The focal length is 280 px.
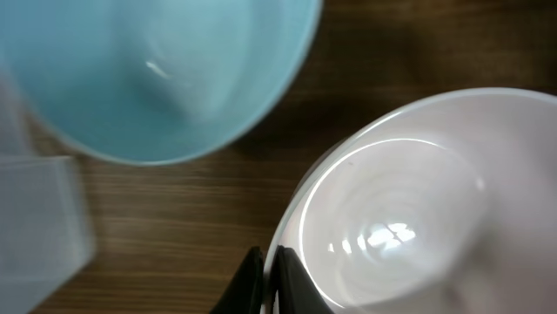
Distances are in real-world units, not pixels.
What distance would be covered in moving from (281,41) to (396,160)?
0.073 meters

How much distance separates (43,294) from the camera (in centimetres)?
17.4

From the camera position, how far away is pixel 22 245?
17.0 centimetres

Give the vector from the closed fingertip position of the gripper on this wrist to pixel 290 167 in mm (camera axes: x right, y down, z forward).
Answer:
(7, -29, 43)

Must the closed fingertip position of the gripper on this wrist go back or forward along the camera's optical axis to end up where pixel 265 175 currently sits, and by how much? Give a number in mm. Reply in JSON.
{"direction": "forward", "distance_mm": 46}

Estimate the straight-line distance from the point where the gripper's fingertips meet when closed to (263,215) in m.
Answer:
0.050

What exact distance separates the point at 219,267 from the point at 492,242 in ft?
0.424

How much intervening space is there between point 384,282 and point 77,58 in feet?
0.560

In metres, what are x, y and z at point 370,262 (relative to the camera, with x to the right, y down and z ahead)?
(0.044, 0.049, 0.130)

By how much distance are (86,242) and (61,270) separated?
0.091 ft

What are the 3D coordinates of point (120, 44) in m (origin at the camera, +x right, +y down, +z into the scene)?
(-0.077, -0.055, 0.139)

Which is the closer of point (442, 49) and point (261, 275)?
point (261, 275)

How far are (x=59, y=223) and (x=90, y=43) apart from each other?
0.348 feet

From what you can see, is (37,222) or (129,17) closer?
(129,17)

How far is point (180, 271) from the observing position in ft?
0.513

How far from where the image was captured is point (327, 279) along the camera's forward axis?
5.08 inches

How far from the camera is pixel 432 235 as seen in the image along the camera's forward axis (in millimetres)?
126

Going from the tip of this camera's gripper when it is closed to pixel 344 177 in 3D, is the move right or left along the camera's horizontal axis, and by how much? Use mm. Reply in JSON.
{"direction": "right", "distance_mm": 31}

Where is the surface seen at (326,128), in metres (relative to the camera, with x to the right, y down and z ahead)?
(0.024, -0.013, 0.132)

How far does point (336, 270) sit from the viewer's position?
0.130 meters

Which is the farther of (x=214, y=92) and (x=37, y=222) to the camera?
(x=37, y=222)

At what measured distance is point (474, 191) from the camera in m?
0.119

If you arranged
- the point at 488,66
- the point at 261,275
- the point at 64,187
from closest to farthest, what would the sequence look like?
the point at 261,275 → the point at 488,66 → the point at 64,187

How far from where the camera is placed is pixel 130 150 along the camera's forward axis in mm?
104

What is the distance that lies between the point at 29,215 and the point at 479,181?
239 mm

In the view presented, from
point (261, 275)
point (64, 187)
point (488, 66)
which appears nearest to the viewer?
point (261, 275)

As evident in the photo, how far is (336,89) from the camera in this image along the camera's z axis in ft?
0.423
